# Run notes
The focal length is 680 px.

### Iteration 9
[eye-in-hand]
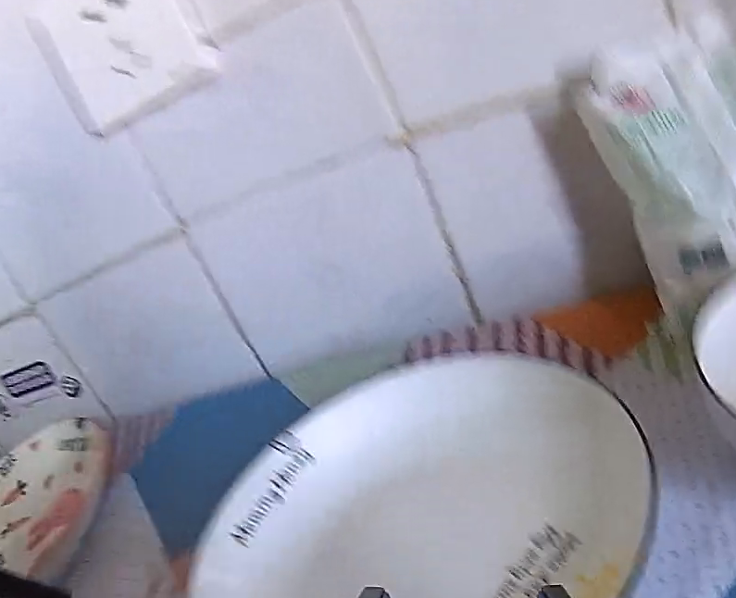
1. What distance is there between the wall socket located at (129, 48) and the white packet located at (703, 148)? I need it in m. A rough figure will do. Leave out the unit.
0.30

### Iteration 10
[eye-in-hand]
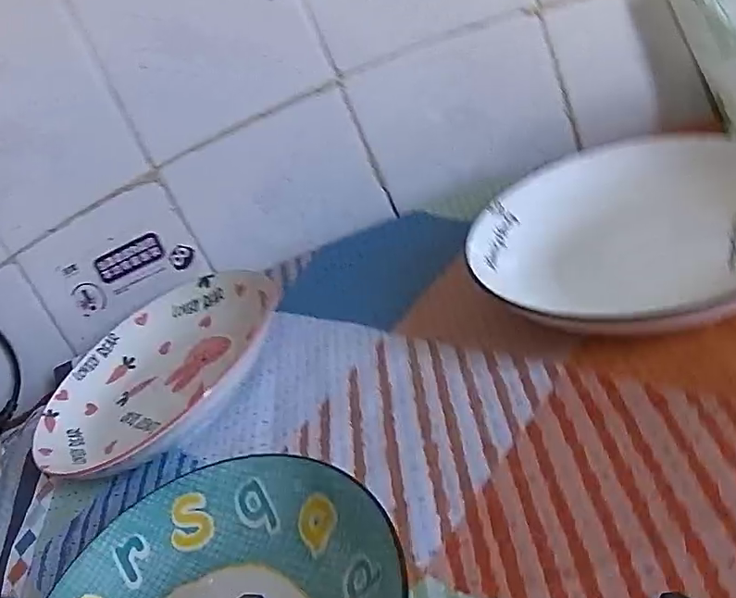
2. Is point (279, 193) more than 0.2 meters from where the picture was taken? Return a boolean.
true
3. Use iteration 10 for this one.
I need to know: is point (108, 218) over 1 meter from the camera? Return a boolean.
false

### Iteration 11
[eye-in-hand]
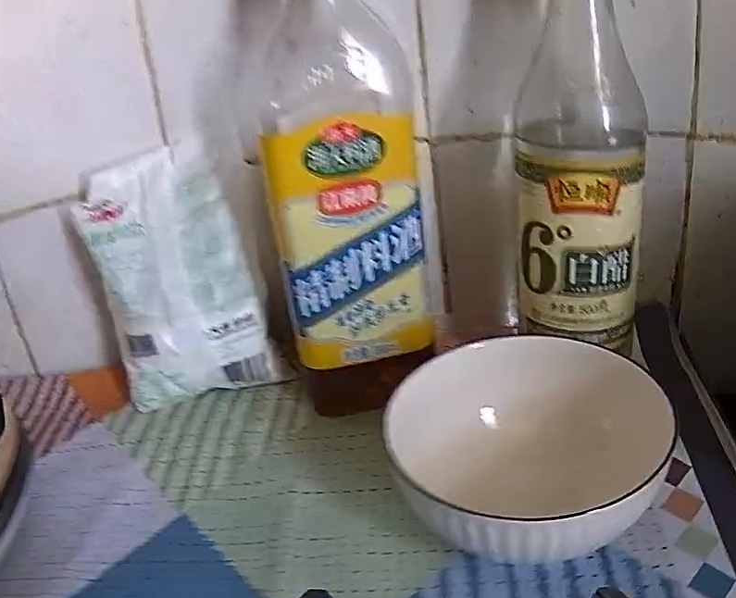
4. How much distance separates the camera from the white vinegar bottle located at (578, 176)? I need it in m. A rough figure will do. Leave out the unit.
0.30
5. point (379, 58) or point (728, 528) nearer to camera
point (728, 528)
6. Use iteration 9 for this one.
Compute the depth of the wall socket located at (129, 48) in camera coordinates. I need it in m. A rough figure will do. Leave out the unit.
0.35
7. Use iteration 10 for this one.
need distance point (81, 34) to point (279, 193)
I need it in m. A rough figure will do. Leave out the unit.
0.20
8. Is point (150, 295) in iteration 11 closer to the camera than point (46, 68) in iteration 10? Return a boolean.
true
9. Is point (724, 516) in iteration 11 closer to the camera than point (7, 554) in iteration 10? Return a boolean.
true
